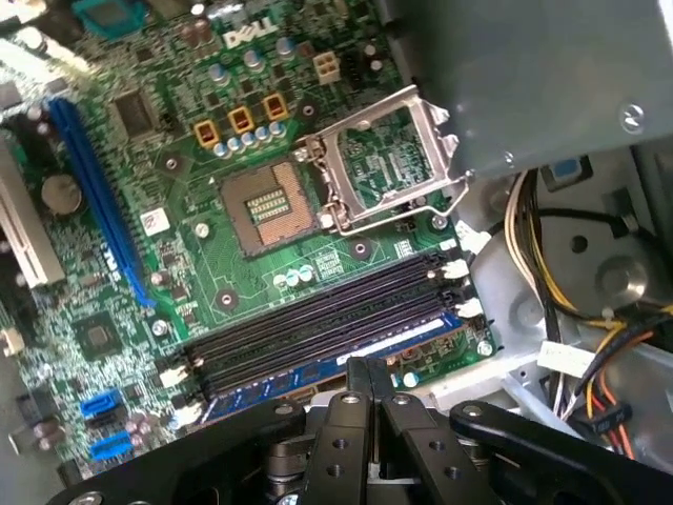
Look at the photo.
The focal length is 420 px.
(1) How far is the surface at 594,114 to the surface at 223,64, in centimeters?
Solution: 17.3 cm
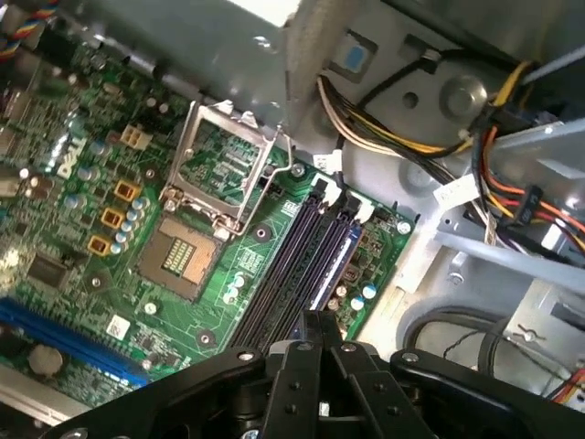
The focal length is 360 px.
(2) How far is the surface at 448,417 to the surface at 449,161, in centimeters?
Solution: 16.2 cm
